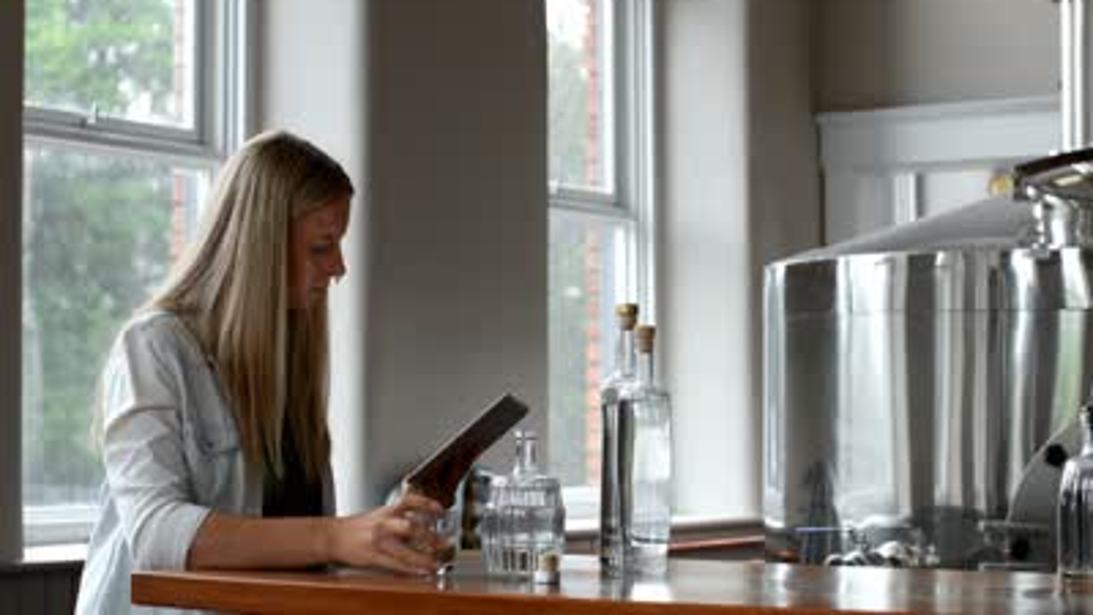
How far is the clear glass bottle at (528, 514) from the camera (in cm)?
263.1
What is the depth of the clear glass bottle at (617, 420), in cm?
272.5
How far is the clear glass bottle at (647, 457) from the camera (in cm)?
277.5
